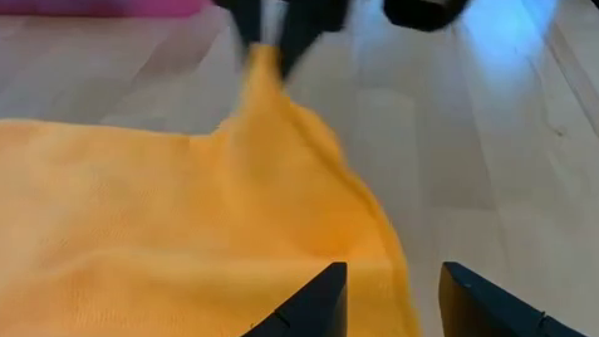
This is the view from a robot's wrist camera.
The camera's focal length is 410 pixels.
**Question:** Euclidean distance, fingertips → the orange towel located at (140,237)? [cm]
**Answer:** 16.5

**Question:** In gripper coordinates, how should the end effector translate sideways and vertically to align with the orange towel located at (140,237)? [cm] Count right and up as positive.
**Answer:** -12.5, -2.9

